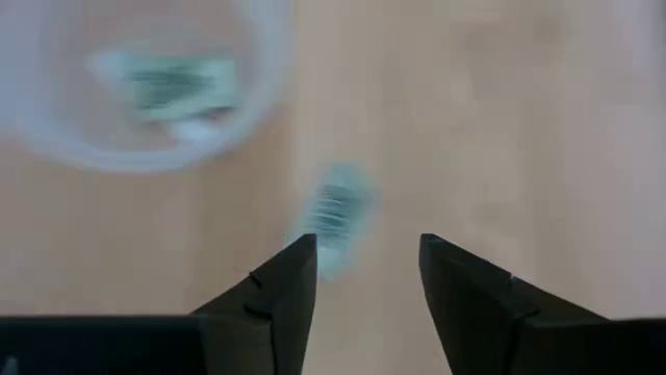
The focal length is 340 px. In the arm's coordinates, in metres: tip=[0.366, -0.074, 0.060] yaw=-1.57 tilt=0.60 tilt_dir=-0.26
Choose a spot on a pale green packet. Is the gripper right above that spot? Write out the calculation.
Pale green packet: at (334, 217)
Spot straight below the gripper: (332, 253)
Gap right in the image ≈ 0.000 m
Gap up in the image ≈ 0.019 m
Image right, in the arm's axes = (cos(yaw), sin(yaw)) = (cos(-1.57), sin(-1.57)) = (0.001, -1.000)
Image up, in the arm's axes = (-sin(yaw), cos(yaw)) = (1.000, 0.001)
Move = gap right * image right + gap up * image up = 0.000 * (0.001, -1.000) + 0.019 * (1.000, 0.001) = (0.019, 0.000) m
Target = tip + move = (0.366, -0.074) + (0.019, 0.000) = (0.385, -0.074) m
Distance to move = sqrt(0.019^2 + 0.000^2) = 0.019 m
Lined up (within 0.02 m)? 0.019 < 0.02, so yes
